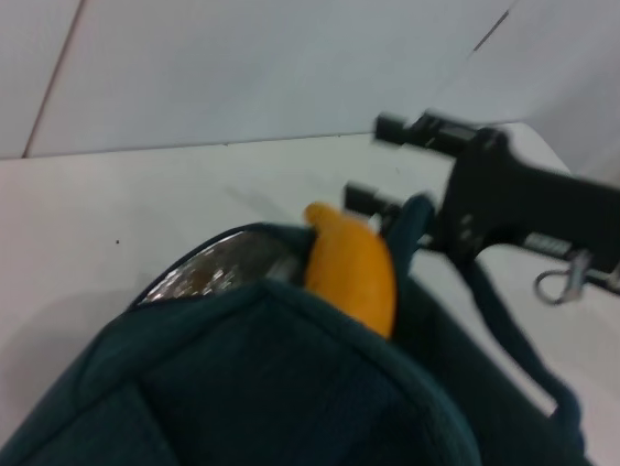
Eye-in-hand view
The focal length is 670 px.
am i right that the spot at <611, 67> is further from camera than the spot at <215, 84>
Return a boolean.
True

Measure how far the spot at <97, 256> and the spot at <442, 67> are from each other. No need to be exact. Write numbers in words.
Fourteen inches

How far away from the viewer does the spot at <609, 311> sit? No need to be exact. Write numbers in words.
Twenty-six inches

I'd like to know which is nearer the camera: the spot at <588, 149> or the spot at <442, 67>.
The spot at <442, 67>

What's the camera's distance to the spot at <211, 0>? No need to be exact. Write numbers in words.
Fifteen inches

how far away is the spot at <97, 256> from the camera in this shot
No need to be exact. Write numbers in words.
Fifteen inches

what's the real distance the spot at <609, 311> to the spot at <215, 84>
No need to be exact. Write numbers in words.
Eighteen inches

